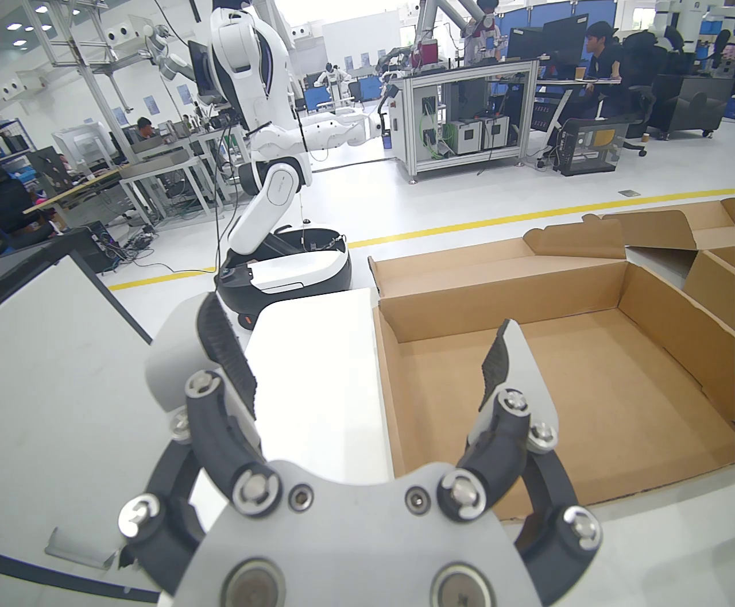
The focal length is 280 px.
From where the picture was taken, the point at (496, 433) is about 7.5 cm away.
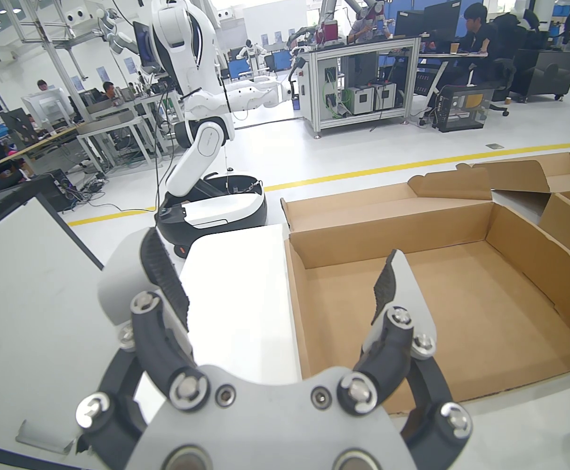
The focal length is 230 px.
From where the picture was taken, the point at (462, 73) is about 239.0 cm away.
